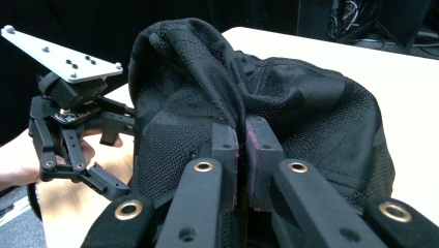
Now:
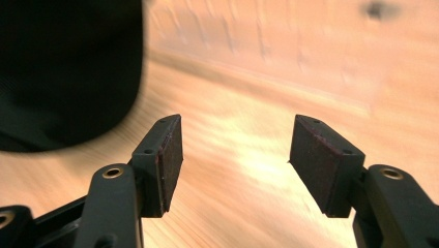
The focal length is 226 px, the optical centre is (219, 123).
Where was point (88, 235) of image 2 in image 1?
on the gripper
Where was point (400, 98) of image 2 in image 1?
out of view
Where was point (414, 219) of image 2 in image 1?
on the gripper
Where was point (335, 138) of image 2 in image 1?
on the gripper
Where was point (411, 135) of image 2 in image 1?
out of view
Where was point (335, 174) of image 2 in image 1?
on the gripper
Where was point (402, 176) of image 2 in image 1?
on the gripper
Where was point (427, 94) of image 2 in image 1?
out of view
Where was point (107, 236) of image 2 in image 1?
on the gripper
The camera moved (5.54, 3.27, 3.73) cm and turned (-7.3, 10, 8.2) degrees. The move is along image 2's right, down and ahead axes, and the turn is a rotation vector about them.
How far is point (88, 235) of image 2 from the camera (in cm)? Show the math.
In image 1: it moves with the camera, so can't triangulate
Depth ≈ 4.7 cm
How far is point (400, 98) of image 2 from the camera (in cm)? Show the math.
In image 1: out of view, so can't triangulate
Depth ≈ 21.0 cm
